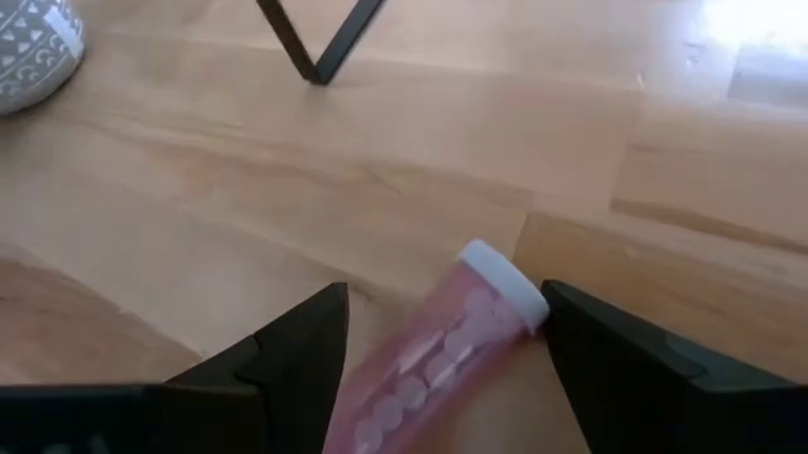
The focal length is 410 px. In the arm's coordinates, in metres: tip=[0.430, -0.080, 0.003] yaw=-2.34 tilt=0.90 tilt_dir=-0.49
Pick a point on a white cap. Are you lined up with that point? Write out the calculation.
White cap: at (518, 290)
Going straight down, the gripper lands at: (457, 303)
Offset right in the picture ≈ 0.017 m
Offset up in the picture ≈ 0.001 m
Picture right, in the arm's axes = (cos(yaw), sin(yaw)) = (cos(-2.34), sin(-2.34)) = (-0.696, -0.718)
Picture up, in the arm's axes = (-sin(yaw), cos(yaw)) = (0.718, -0.696)
Move = offset right · picture right + offset up · picture up = 0.017 · (-0.696, -0.718) + 0.001 · (0.718, -0.696) = (-0.011, -0.013) m
Goal = tip + move = (0.430, -0.080) + (-0.011, -0.013) = (0.419, -0.093) m
Distance to move = √((-0.011)² + (-0.013)²) = 0.017 m
Lined up (within 0.02 m)? 0.017 < 0.02, so yes
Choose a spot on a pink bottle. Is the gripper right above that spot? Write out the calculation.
Pink bottle: at (484, 309)
Going straight down, the gripper lands at: (457, 303)
Offset right in the picture ≈ 0.007 m
Offset up in the picture ≈ -0.003 m
Picture right, in the arm's axes = (cos(yaw), sin(yaw)) = (cos(-2.34), sin(-2.34)) = (-0.696, -0.718)
Picture up, in the arm's axes = (-sin(yaw), cos(yaw)) = (0.718, -0.696)
Move = offset right · picture right + offset up · picture up = 0.007 · (-0.696, -0.718) + (-0.003) · (0.718, -0.696) = (-0.007, -0.003) m
Goal = tip + move = (0.430, -0.080) + (-0.007, -0.003) = (0.423, -0.083) m
Distance to move = √((-0.007)² + (-0.003)²) = 0.008 m
Lined up (within 0.02 m)? 0.008 < 0.02, so yes
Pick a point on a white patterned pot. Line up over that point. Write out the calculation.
White patterned pot: at (41, 23)
Going straight down, the gripper lands at: (457, 303)
Offset right in the picture ≈ -0.213 m
Offset up in the picture ≈ 0.165 m
Picture right, in the arm's axes = (cos(yaw), sin(yaw)) = (cos(-2.34), sin(-2.34)) = (-0.696, -0.718)
Picture up, in the arm's axes = (-sin(yaw), cos(yaw)) = (0.718, -0.696)
Move = offset right · picture right + offset up · picture up = -0.213 · (-0.696, -0.718) + 0.165 · (0.718, -0.696) = (0.267, 0.038) m
Goal = tip + move = (0.430, -0.080) + (0.267, 0.038) = (0.697, -0.042) m
Distance to move = √(0.267² + 0.038²) = 0.270 m
Lined up before moving (within 0.02 m)? 0.270 ≥ 0.02, so no
